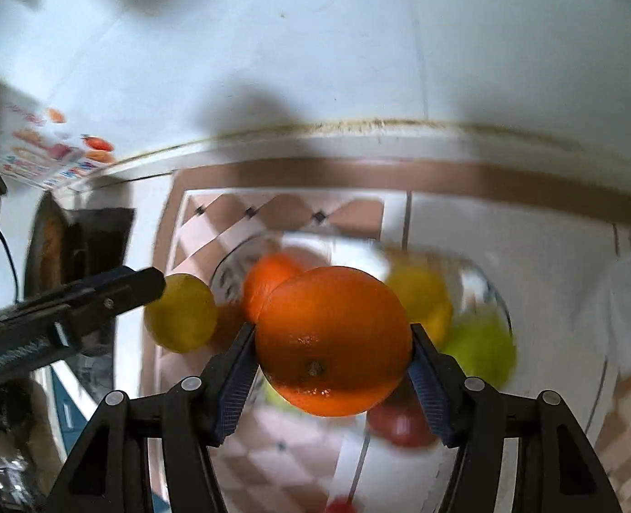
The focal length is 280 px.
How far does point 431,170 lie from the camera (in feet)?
0.796

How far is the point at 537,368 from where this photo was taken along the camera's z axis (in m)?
0.176

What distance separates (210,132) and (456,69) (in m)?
0.260

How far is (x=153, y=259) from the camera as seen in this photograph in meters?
0.367

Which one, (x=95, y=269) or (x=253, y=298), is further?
(x=95, y=269)

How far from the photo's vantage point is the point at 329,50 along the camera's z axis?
5.79 inches

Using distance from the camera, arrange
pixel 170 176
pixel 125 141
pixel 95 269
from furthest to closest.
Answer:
pixel 95 269 > pixel 170 176 > pixel 125 141

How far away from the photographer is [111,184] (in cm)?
47.7

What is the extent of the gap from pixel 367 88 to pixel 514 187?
16.2cm

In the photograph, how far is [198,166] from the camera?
1.165 feet

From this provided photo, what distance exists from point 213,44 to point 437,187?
0.224 metres

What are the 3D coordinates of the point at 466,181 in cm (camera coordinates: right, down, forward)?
(14.0, -7.0, 22.8)

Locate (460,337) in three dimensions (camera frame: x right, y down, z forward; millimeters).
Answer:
(95, 54, 163)

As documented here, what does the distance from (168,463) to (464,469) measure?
0.062 metres

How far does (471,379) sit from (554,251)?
21.0cm

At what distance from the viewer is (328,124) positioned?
0.790 feet

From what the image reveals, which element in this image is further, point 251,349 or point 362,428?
point 362,428

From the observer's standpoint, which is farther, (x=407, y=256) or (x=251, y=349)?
(x=407, y=256)

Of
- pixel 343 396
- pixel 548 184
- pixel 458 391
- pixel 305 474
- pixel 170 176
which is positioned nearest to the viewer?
pixel 458 391

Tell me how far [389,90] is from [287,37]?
0.084 m

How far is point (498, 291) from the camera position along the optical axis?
0.204 m

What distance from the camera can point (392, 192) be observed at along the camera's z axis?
0.833ft

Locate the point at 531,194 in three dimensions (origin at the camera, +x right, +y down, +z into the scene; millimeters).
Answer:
(201, -59, 202)
